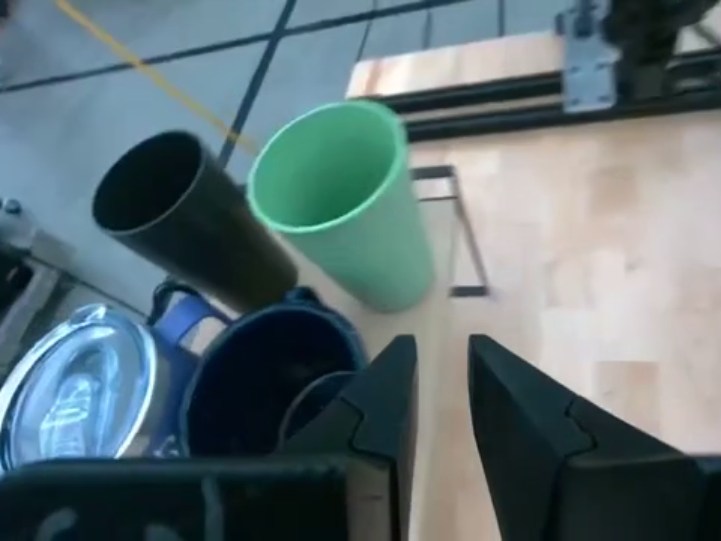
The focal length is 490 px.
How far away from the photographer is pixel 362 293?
1.008 feet

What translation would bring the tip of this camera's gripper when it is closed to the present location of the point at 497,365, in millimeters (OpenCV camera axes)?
(6, -3, -23)

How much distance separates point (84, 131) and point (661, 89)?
9.371 feet

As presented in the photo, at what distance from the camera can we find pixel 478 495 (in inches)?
15.21

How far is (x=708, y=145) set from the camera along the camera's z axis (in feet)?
1.52

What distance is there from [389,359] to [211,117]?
245.8cm

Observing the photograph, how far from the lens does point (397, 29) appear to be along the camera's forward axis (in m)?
2.20

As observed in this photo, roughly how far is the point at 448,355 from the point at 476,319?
45 mm

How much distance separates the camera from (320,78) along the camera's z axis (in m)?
2.19

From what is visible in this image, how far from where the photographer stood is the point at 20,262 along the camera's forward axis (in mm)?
1915

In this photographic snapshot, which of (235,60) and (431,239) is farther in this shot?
(235,60)

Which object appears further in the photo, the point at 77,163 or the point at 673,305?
the point at 77,163

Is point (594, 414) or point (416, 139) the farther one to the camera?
point (416, 139)

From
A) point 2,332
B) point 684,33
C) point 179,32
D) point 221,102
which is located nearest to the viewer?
point 684,33

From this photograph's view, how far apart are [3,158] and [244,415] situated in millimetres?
3267

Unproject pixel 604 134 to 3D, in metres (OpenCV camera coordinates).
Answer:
(0.270, -0.151, 0.517)

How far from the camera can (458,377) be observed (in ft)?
1.45

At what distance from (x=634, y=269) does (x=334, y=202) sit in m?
0.30

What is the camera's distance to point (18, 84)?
3.31 m

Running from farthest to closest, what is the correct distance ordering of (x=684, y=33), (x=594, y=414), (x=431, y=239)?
(x=684, y=33)
(x=431, y=239)
(x=594, y=414)

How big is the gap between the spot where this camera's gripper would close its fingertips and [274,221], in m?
0.16

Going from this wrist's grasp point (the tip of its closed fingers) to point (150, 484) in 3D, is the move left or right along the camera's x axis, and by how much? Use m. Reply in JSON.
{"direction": "left", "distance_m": 0.034}

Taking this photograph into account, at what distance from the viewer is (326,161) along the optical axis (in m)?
0.29

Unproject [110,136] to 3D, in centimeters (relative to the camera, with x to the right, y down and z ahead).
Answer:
(-125.5, -67.8, 254.9)

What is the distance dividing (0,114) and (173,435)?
374.8 cm

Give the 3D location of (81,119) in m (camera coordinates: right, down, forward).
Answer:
(-1.507, -0.820, 2.756)

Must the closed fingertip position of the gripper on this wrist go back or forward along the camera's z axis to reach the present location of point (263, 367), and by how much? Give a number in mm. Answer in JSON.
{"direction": "forward", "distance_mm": 170}
